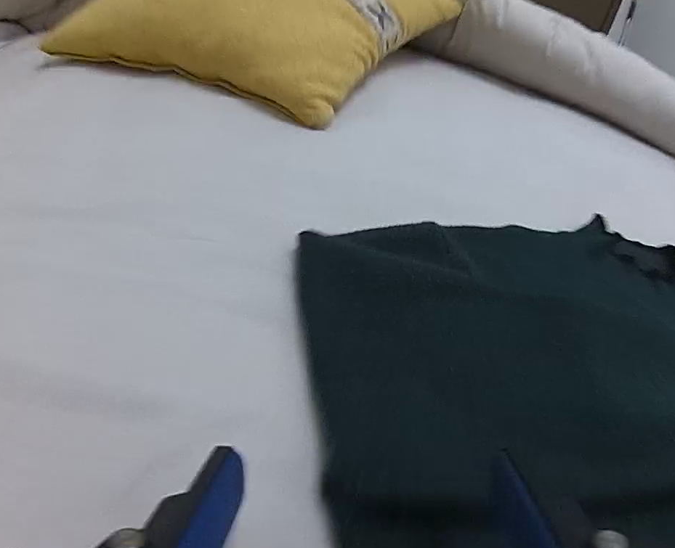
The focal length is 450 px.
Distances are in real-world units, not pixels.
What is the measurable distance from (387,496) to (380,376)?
0.052 metres

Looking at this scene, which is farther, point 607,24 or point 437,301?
point 607,24

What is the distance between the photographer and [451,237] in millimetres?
261

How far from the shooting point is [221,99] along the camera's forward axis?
15.17 inches

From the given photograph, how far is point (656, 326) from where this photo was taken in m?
0.237

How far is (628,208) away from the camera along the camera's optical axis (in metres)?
0.393

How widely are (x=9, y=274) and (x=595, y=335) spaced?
32.8 centimetres

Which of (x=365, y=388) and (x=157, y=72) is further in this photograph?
(x=157, y=72)

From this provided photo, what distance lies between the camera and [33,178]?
0.859 ft

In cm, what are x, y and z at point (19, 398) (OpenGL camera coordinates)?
(-13.7, -4.7, -14.9)

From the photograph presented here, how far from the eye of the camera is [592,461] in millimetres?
158

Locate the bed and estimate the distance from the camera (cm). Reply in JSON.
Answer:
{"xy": [74, 238], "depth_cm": 22.3}

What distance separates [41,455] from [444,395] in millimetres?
168

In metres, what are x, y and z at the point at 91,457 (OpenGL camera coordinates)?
(-0.095, -0.066, -0.140)

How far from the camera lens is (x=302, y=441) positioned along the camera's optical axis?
16.3 cm

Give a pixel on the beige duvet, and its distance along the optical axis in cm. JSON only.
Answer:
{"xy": [583, 49], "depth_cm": 55.5}

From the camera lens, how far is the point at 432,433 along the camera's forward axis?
0.163 meters

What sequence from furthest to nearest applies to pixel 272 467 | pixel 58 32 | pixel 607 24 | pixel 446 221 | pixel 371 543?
pixel 607 24 → pixel 58 32 → pixel 446 221 → pixel 272 467 → pixel 371 543

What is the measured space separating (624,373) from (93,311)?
0.900ft
